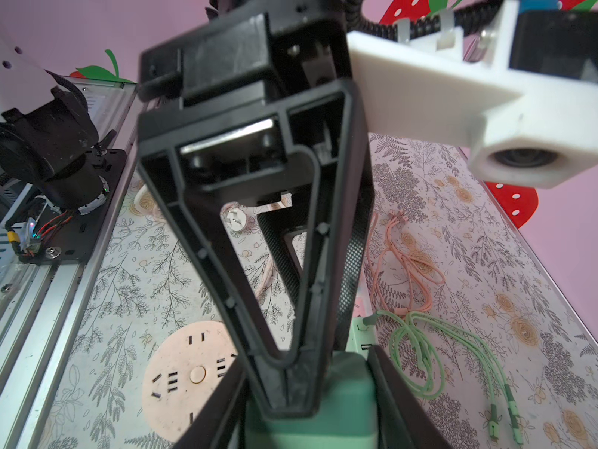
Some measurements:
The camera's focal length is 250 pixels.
(1) Camera-to-spot at pixel (x=72, y=289) range?
Solution: Its depth is about 32.3 cm.
(2) Camera-to-spot at pixel (x=417, y=307) range?
Solution: Its depth is about 36.7 cm.
(3) Camera-to-spot at pixel (x=547, y=118) range?
Solution: Its depth is about 6.9 cm.
(4) Camera-to-spot at pixel (x=284, y=211) range?
Solution: Its depth is about 13.8 cm.
(5) Camera-to-spot at pixel (x=48, y=316) range?
Solution: Its depth is about 30.3 cm.
(6) Camera-to-spot at pixel (x=382, y=52) range?
Solution: Its depth is about 7.1 cm.
(7) Estimate how far from the lens the spot at pixel (x=400, y=66) is.
Solution: It's 7.3 cm away.
